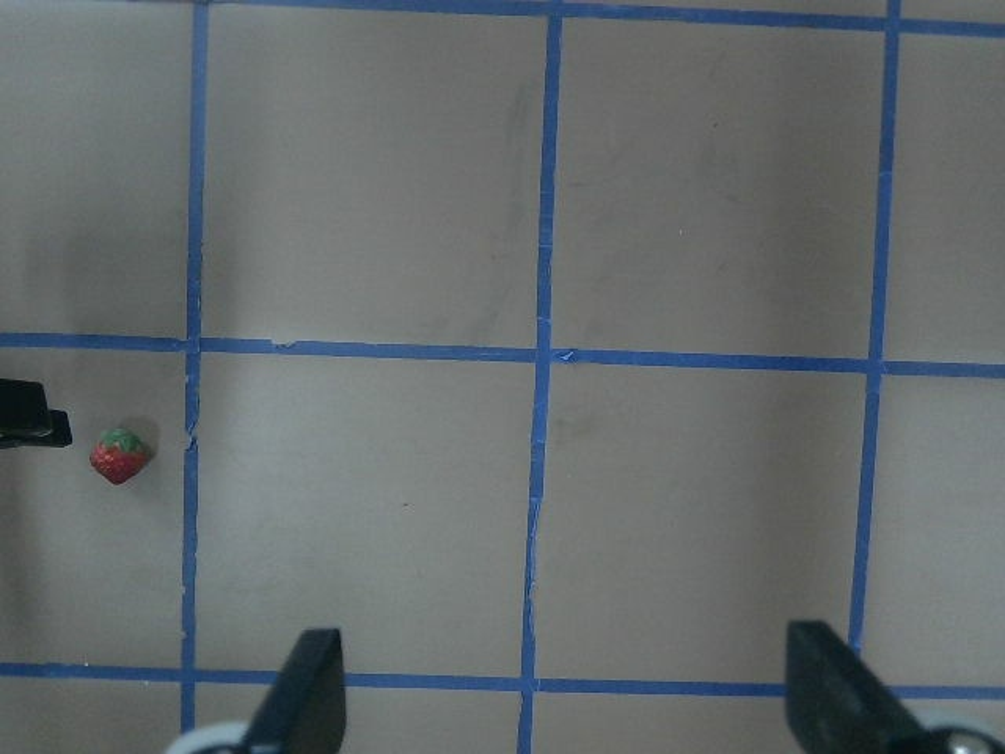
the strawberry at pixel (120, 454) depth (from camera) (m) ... 0.480
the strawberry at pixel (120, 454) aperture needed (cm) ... 3.2
